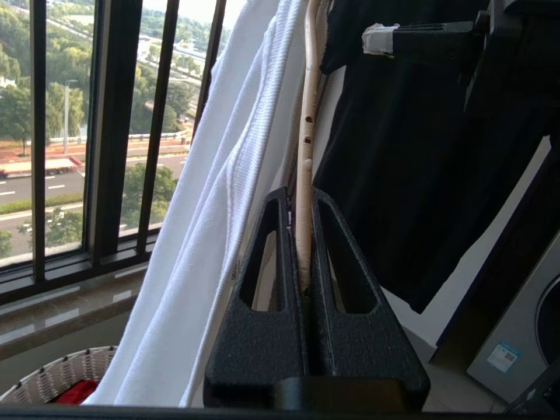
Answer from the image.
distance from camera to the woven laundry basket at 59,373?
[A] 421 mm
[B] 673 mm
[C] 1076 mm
B

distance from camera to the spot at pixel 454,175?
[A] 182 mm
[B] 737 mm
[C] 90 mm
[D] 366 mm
B

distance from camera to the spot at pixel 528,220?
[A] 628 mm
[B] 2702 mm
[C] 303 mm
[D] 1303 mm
D

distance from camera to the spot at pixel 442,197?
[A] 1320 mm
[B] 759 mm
B

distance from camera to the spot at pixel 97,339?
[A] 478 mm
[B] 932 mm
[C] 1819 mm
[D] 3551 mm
B

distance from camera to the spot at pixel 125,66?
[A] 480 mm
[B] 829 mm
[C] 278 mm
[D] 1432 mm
B

